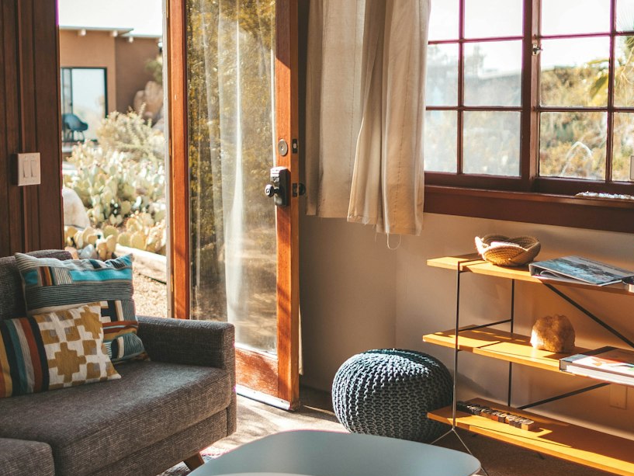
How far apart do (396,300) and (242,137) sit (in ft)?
3.38

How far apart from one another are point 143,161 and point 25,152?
13.4 feet

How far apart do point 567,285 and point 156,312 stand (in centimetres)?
349

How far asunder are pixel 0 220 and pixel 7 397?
877mm

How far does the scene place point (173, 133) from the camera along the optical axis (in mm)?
4655

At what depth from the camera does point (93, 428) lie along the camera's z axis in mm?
2886

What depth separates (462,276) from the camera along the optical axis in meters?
4.06

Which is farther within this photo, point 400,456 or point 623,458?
point 623,458

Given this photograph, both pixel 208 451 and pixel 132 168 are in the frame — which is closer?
pixel 208 451

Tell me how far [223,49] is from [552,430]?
2.24 metres

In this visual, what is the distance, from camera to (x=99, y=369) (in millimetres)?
3292

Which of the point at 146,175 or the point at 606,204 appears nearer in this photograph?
the point at 606,204

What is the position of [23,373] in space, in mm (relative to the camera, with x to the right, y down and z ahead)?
(-949, 438, 3159)

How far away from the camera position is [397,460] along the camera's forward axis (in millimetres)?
2610

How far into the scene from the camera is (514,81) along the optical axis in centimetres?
389

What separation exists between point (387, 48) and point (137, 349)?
5.15 feet

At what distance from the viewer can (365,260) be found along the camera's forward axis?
4390 millimetres

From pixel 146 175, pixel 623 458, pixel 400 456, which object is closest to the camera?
pixel 400 456

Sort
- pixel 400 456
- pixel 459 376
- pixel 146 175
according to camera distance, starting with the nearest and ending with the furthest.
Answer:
pixel 400 456 < pixel 459 376 < pixel 146 175

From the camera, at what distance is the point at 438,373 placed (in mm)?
3745

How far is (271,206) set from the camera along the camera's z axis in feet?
14.4

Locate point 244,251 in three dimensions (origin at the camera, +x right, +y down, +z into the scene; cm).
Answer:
(-33, 6, 451)

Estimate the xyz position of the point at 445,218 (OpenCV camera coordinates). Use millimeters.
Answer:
(541, -83, 4085)
